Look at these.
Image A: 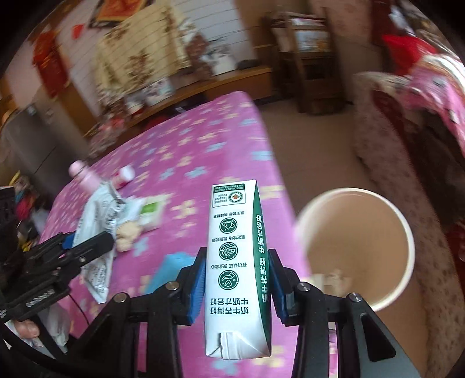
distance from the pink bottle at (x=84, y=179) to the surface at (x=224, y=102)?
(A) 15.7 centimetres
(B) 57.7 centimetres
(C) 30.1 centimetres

B

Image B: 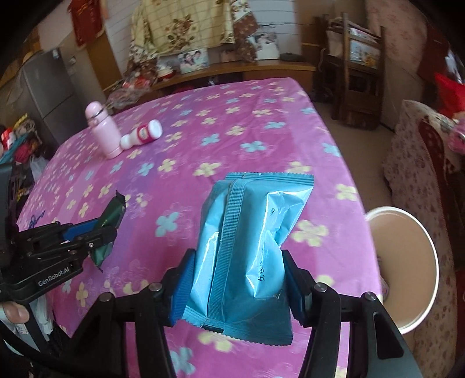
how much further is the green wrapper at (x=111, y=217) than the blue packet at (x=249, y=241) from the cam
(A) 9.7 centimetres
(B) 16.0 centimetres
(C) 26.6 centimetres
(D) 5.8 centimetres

D

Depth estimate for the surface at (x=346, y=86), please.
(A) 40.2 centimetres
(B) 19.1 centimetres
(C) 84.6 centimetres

C

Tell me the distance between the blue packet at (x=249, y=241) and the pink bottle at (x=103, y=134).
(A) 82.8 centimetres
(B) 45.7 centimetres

B

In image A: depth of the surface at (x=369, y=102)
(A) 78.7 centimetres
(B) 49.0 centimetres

B

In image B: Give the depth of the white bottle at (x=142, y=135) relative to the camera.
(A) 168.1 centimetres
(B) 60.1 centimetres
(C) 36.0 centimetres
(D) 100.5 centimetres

C

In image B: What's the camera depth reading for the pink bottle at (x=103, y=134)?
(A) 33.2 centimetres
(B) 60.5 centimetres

A

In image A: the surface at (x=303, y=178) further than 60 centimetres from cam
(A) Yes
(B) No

A

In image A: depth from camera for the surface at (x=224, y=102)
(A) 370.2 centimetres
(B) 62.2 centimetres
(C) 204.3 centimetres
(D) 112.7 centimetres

B

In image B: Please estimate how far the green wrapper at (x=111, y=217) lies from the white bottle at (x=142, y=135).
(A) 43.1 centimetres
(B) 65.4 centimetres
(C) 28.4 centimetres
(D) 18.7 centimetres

C

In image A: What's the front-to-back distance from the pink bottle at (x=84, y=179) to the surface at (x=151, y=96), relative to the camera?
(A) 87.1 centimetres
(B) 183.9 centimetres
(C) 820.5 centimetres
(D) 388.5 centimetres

A

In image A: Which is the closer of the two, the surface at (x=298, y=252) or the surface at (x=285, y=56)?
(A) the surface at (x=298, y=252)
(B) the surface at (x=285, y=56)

A

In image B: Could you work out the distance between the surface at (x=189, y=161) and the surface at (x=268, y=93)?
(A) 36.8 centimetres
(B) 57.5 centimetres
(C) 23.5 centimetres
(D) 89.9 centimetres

A

